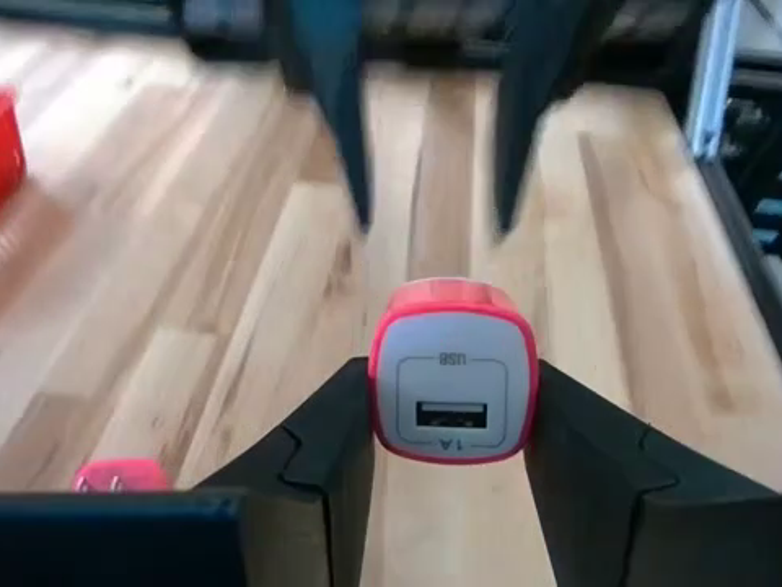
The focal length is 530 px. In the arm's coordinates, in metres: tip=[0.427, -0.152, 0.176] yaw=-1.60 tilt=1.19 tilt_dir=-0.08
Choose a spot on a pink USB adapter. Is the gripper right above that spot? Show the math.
Pink USB adapter: pixel (453, 372)
Where the gripper would land: (439, 389)
Offset right in the image ≈ -0.002 m
Offset up in the image ≈ -0.010 m (as if seen from straight overhead; perspective puts the point's pixel above the landing spot)
Image right, in the arm's axes = (cos(yaw), sin(yaw)) = (cos(-1.60), sin(-1.60)) = (-0.029, -1.000)
Image up, in the arm's axes = (-sin(yaw), cos(yaw)) = (1.000, -0.029)
Move = offset right * image right + offset up * image up = -0.002 * (-0.029, -1.000) + (-0.010) * (1.000, -0.029) = (-0.010, 0.002) m
Target = tip + move = (0.427, -0.152) + (-0.010, 0.002) = (0.417, -0.150) m
Distance to move = sqrt((-0.010)^2 + 0.002^2) = 0.010 m
Lined up (within 0.02 m)? 0.010 < 0.02, so yes
